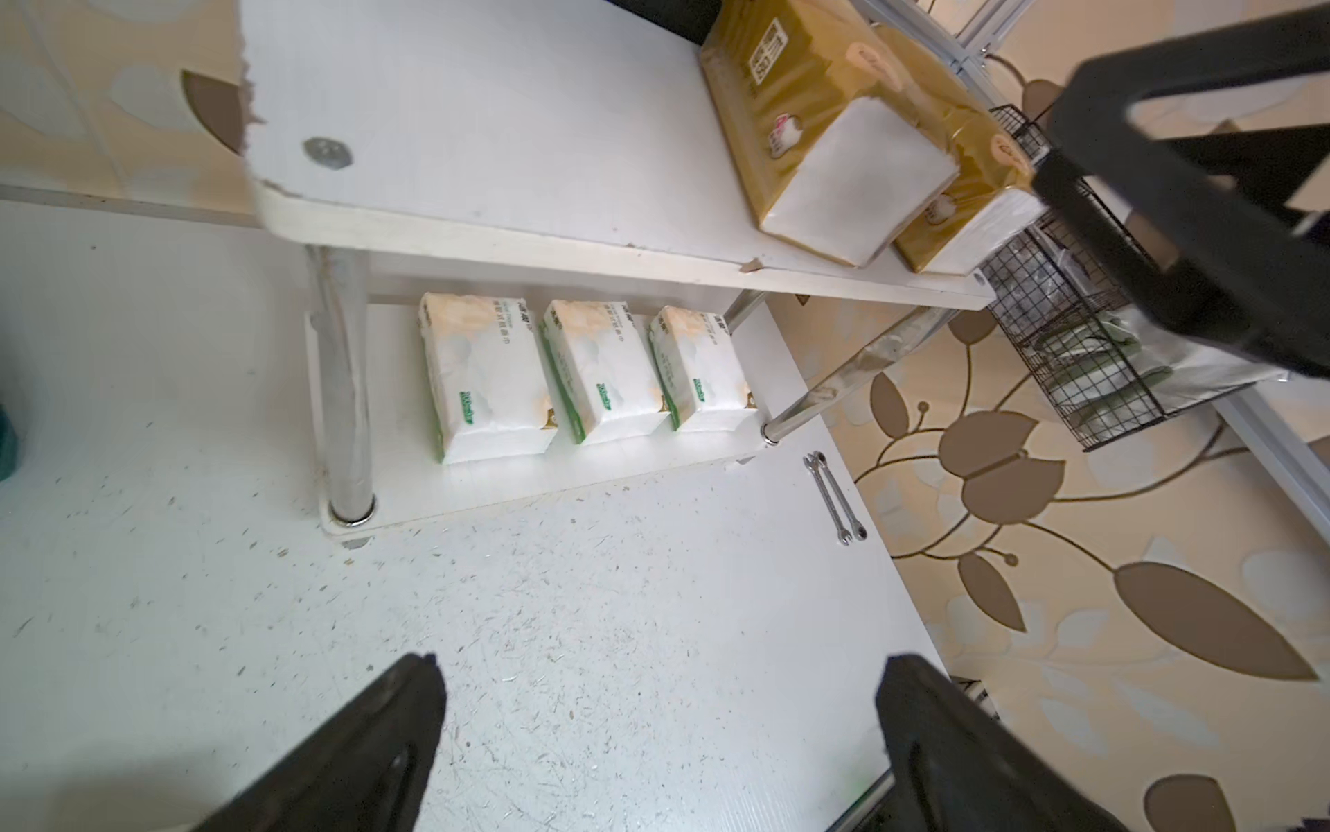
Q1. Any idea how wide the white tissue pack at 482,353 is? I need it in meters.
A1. I'd estimate 0.090 m.

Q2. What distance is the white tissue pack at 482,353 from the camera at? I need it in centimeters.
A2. The depth is 38.8 cm.

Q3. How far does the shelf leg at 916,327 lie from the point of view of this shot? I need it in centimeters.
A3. Approximately 44.5 cm.

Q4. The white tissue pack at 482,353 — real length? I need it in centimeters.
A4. Around 13.5 cm long.

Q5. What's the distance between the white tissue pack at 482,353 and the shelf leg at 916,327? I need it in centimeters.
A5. About 40.0 cm.

